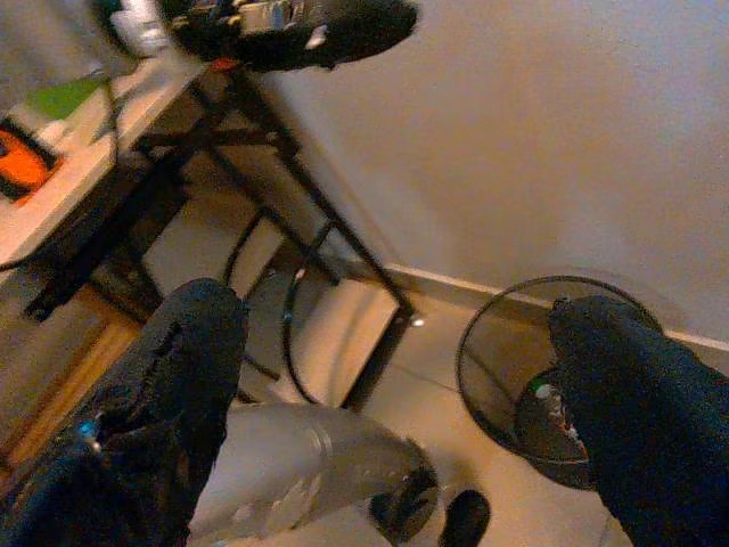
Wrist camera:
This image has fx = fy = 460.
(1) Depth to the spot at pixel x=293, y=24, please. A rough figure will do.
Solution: approx. 7 inches
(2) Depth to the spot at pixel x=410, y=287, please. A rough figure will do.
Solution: approx. 39 inches
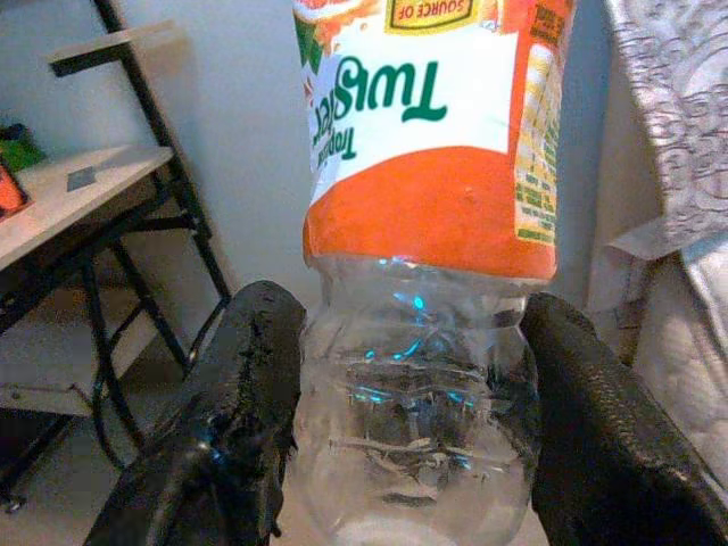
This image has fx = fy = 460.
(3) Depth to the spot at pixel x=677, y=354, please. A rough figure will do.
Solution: approx. 20 inches
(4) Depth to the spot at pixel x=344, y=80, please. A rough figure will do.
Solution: approx. 3 inches
